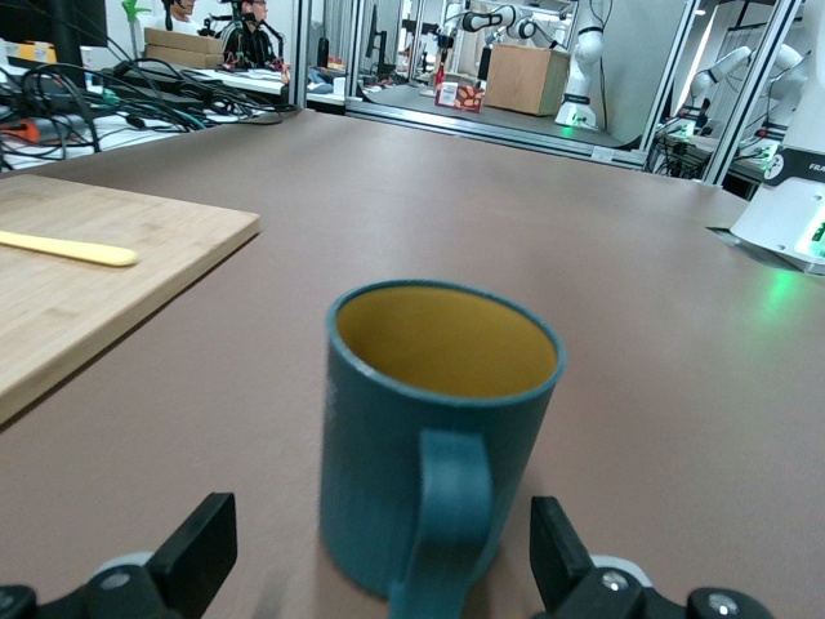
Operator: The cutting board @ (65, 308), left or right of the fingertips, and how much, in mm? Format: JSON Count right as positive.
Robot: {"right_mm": -192}
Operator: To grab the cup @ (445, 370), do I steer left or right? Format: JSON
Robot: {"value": "right"}
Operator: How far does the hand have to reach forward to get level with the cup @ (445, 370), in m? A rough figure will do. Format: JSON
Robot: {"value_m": 0.05}
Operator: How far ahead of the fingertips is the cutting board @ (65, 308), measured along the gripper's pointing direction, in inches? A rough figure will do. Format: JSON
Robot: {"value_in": 5}
